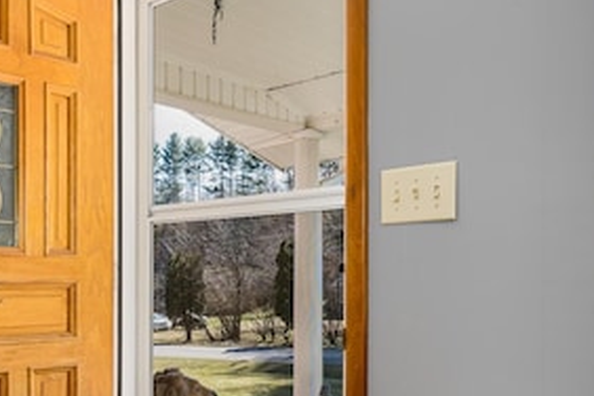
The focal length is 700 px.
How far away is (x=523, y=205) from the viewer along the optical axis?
150 centimetres

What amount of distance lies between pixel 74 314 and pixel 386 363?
1.04 meters

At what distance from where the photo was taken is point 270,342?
211 centimetres

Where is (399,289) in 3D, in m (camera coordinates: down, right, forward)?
(0.22, 0.23, 1.65)

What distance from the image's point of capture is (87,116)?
7.36 feet

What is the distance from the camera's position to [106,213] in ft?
7.44

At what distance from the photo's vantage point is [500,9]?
1578mm

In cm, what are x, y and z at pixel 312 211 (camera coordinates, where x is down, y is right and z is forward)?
(4, 4, 205)

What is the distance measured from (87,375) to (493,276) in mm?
1308

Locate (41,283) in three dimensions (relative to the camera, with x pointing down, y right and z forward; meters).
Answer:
(0.26, -0.79, 2.06)

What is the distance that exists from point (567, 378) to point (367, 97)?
759 mm

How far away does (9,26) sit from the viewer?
2.06 meters

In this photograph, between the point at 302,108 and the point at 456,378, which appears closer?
the point at 456,378

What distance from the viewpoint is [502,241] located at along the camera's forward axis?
4.98ft

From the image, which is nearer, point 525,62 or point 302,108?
point 525,62

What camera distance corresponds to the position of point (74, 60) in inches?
88.0

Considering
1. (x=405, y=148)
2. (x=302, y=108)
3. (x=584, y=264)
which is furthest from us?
(x=302, y=108)

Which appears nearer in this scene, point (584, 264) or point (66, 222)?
point (584, 264)

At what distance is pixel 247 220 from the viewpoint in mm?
2194

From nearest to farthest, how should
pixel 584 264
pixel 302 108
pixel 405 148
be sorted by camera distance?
1. pixel 584 264
2. pixel 405 148
3. pixel 302 108

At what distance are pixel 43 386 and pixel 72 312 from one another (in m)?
0.25

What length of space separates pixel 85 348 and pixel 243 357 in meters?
0.51

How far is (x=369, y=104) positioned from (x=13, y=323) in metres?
1.19
